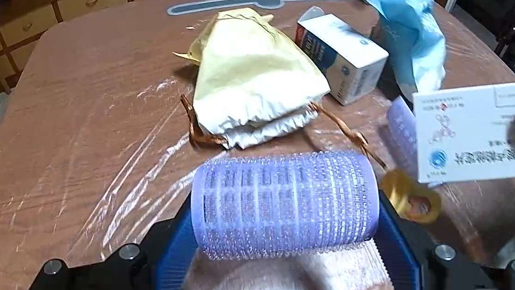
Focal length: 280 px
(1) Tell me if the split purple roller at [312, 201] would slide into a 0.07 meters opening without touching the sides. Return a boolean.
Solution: true
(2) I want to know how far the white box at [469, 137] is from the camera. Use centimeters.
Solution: 13.3 centimeters
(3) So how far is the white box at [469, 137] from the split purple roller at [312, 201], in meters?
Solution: 0.101 meters
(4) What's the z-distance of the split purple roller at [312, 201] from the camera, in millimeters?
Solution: 95 millimeters
